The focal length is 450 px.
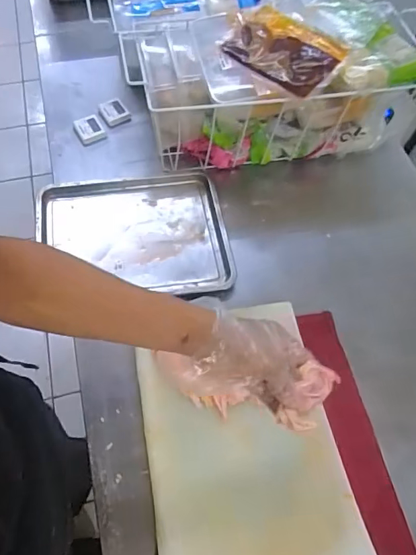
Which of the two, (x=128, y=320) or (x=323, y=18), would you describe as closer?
(x=128, y=320)

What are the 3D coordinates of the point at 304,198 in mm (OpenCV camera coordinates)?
(172, -146, 817)

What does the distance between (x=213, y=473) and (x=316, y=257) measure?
1.195 ft

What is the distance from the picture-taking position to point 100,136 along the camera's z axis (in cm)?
84.3

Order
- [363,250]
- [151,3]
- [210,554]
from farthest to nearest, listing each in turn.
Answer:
[151,3] → [363,250] → [210,554]

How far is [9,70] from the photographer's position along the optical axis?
6.484 ft

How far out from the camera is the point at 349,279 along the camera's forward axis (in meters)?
0.765

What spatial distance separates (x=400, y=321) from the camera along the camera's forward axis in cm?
75.7

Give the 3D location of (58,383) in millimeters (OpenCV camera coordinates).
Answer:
(-453, 310, 1368)

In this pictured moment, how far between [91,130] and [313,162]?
0.437m

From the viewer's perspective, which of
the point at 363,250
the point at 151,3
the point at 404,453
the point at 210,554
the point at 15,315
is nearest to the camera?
the point at 15,315

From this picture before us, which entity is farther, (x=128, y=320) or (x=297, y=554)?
(x=297, y=554)

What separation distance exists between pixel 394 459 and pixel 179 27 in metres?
0.768

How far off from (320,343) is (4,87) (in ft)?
6.311

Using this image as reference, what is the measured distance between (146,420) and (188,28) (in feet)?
2.148

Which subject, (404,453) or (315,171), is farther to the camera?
(315,171)

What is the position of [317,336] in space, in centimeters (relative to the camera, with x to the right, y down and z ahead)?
(16.5, 8.4, 72.8)

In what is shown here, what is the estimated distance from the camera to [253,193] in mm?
823

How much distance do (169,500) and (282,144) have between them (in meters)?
0.594

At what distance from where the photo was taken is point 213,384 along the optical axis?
48.2cm

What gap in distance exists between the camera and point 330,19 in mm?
721

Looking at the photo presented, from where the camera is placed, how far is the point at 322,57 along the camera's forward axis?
693 mm

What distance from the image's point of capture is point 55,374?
4.463ft
